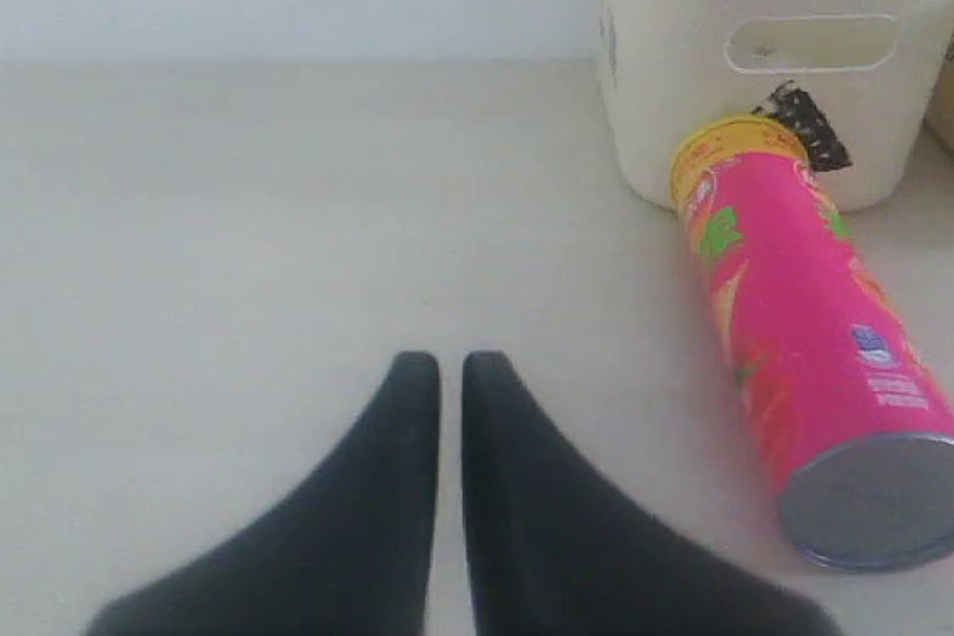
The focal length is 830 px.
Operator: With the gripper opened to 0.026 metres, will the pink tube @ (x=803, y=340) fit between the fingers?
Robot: No
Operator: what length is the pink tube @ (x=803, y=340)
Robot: 0.219 metres
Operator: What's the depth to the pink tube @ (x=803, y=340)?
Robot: 0.300 metres
